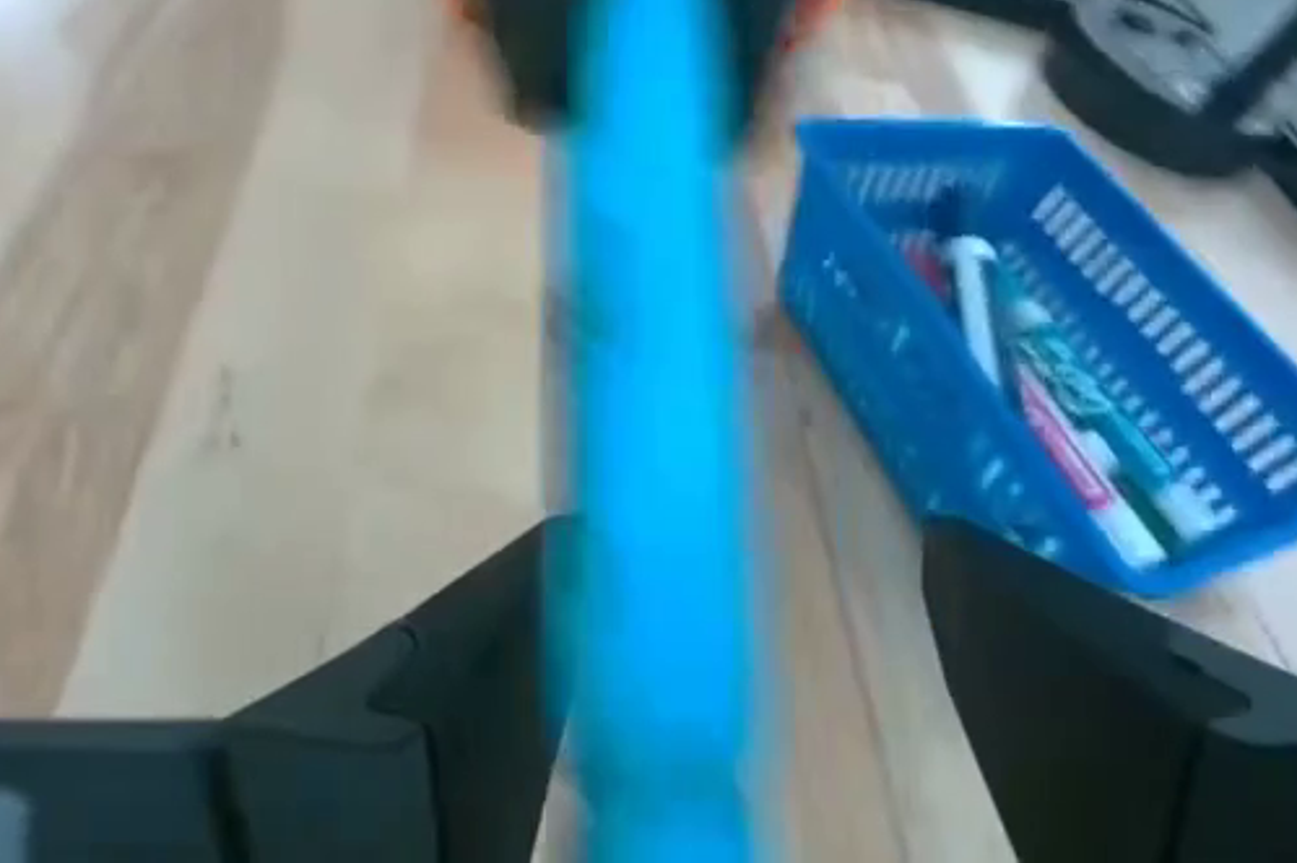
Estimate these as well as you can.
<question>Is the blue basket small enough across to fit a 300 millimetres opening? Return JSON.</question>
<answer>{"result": true}</answer>
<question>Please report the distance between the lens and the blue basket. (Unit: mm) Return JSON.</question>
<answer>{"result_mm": 234}</answer>
